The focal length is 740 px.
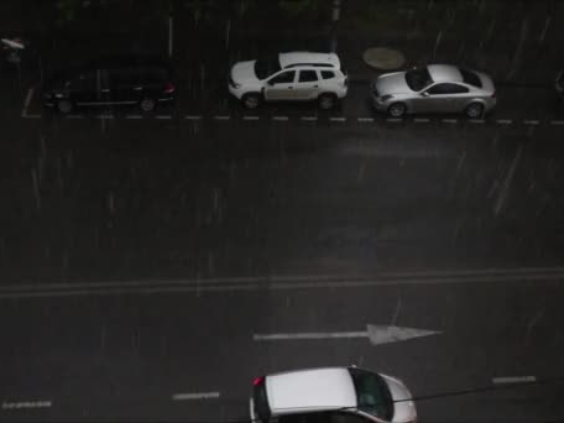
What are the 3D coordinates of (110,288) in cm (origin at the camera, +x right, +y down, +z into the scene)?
(-389, 176, 1662)

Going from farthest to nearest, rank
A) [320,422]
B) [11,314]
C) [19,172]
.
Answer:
[19,172] → [11,314] → [320,422]

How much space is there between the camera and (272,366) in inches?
603

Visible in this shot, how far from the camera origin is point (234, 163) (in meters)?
20.0

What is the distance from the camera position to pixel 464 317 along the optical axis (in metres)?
16.5

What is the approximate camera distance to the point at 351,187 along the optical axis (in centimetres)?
1962

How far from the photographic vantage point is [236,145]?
20.7 m

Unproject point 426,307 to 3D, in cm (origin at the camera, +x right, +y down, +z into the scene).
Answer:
(323, 215, 1667)

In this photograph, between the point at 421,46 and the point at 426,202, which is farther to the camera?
the point at 421,46

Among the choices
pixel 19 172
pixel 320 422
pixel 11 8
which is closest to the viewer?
pixel 320 422

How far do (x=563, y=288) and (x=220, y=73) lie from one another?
39.7 feet

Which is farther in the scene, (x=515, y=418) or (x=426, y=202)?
(x=426, y=202)

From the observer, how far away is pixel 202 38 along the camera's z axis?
24.8 metres

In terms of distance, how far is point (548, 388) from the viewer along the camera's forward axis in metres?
15.3

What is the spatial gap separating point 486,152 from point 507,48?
235 inches

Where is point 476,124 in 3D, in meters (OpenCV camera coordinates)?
(5.76, -2.58, 22.02)

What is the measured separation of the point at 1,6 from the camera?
2506 cm

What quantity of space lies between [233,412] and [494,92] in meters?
12.8

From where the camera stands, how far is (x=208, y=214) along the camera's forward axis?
60.8ft

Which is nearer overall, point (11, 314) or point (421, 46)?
point (11, 314)

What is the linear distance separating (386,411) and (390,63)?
1378cm

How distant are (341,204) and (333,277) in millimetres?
2562

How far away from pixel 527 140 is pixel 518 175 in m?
1.74
